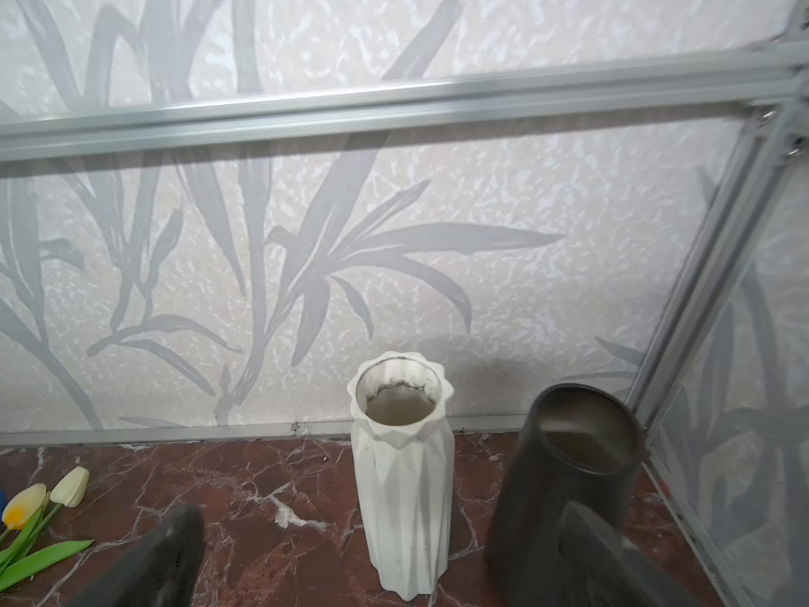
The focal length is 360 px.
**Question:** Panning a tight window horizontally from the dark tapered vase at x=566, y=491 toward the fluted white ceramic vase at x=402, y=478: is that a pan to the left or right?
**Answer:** left

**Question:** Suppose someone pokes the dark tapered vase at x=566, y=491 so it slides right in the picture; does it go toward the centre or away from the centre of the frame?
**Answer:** away from the centre

